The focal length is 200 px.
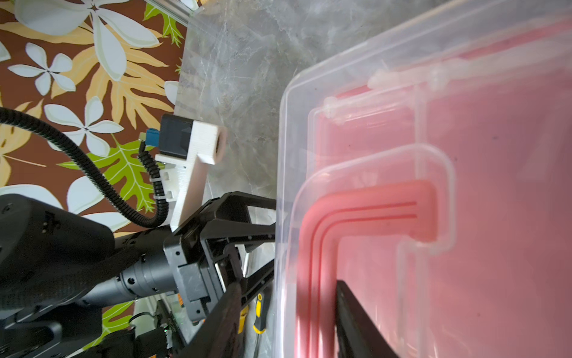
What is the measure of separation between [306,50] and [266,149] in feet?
0.457

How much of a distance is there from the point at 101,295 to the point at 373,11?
0.360 metres

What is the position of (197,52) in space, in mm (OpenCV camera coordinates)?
(-229, -305, 522)

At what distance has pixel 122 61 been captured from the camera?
0.545 metres

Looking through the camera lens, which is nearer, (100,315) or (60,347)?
(60,347)

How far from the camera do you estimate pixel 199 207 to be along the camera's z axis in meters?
0.191

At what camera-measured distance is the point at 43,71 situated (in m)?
0.455

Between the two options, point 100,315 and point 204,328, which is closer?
point 204,328

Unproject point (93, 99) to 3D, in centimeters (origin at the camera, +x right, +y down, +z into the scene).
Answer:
(-49.9, -19.2, 52.3)

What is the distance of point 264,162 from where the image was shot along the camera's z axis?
0.316 meters

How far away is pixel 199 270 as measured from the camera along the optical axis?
143 mm

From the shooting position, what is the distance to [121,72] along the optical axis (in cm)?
54.9

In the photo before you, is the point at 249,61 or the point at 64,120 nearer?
the point at 249,61

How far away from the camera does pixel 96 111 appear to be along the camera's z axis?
0.530 metres

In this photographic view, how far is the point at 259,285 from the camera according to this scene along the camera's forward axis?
0.158 m

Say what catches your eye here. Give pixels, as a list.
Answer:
- handle (371, 212)

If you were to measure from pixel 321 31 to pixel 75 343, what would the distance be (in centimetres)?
38.5

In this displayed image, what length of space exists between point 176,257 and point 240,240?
0.045 meters
